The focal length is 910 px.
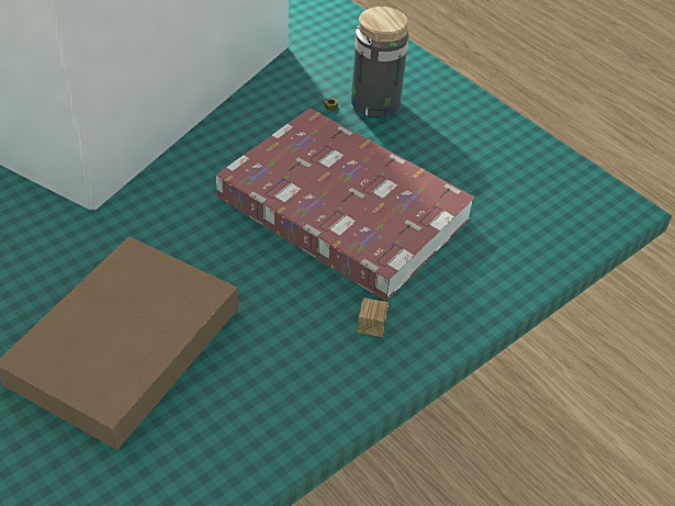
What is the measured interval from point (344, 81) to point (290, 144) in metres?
0.197

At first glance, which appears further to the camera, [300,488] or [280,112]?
[280,112]

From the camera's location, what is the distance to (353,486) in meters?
1.781

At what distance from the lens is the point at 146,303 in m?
0.917

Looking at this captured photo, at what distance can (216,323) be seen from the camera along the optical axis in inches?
36.54

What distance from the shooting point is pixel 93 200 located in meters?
1.046

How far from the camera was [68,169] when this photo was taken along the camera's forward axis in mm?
1026

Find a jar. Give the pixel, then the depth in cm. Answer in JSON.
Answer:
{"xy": [380, 62], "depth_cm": 113.1}

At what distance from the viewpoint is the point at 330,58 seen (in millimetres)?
1290

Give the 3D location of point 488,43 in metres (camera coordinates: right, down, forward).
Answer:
(0.483, -0.669, 2.883)

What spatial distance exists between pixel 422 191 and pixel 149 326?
0.355 m

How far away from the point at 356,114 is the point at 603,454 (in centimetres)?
102.9

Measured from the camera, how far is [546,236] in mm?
1063

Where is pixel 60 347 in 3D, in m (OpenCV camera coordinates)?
(-0.265, 0.091, 0.875)

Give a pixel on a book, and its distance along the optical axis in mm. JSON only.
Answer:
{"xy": [346, 201], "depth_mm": 1036}

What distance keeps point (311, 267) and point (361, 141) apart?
193mm

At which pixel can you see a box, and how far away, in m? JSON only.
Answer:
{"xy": [119, 340], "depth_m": 0.883}

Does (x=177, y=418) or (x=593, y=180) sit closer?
(x=177, y=418)

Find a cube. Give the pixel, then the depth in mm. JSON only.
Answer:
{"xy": [372, 317], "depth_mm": 930}

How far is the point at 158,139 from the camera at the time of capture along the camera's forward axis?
1.111 meters
